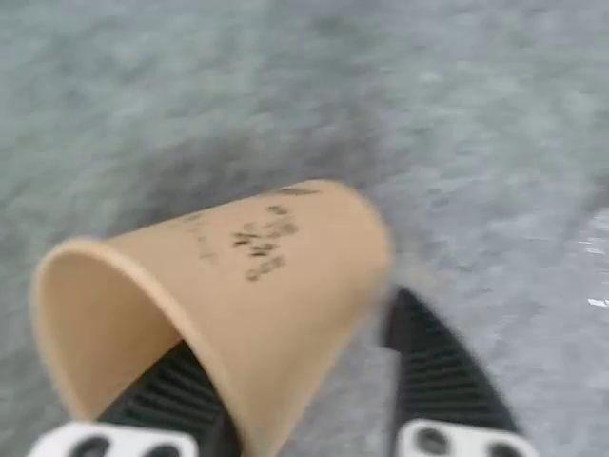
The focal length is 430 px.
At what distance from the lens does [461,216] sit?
0.671ft

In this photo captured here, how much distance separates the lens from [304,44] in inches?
7.49

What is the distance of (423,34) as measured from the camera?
196 millimetres

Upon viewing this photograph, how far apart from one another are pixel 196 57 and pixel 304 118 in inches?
1.99

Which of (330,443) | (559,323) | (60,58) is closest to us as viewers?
(60,58)

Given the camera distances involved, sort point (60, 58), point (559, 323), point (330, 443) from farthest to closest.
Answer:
point (559, 323) > point (330, 443) > point (60, 58)

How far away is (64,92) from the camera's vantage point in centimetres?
16.0

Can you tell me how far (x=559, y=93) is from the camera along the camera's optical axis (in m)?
0.21

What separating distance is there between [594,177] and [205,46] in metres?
0.19

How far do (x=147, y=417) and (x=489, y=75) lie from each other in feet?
0.64

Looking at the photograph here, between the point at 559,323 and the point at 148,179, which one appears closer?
the point at 148,179

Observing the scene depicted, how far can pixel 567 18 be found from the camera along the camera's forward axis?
0.21m

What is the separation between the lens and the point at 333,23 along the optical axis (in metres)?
0.19

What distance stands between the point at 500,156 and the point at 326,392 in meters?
0.13

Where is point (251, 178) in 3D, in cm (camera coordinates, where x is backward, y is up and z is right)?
(-18.0, 2.1, -2.6)

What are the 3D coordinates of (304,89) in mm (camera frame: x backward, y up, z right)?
(-189, 61, -4)

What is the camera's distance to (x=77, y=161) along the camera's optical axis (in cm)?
16.1

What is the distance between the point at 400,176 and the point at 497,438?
13.9 centimetres

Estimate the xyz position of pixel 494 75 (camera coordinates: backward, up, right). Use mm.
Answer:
(-198, 71, 83)

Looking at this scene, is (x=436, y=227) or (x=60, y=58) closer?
(x=60, y=58)

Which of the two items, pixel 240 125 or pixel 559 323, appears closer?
pixel 240 125

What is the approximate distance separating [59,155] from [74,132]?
1.0 centimetres

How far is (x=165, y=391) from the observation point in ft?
0.29
